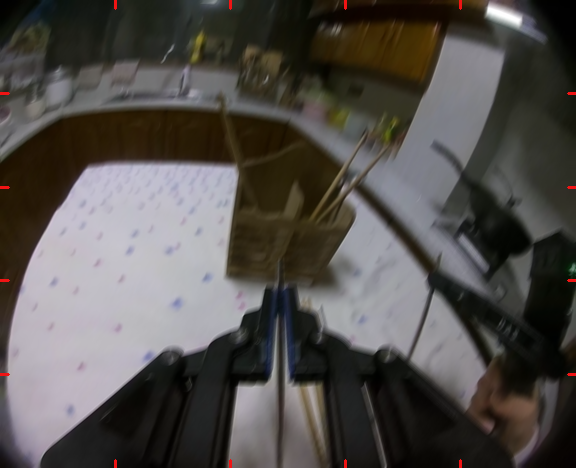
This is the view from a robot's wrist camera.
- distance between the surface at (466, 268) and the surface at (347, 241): 37 centimetres
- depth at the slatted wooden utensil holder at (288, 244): 28 centimetres
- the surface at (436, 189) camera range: 71 centimetres
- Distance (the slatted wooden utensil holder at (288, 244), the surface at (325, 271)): 12 centimetres
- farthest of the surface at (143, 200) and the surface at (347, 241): the surface at (347, 241)
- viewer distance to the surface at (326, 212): 29 centimetres
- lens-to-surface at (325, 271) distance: 37 centimetres
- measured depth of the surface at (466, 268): 43 centimetres
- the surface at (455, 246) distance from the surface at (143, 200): 78 centimetres
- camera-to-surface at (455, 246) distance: 48 centimetres
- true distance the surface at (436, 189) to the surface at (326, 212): 73 centimetres
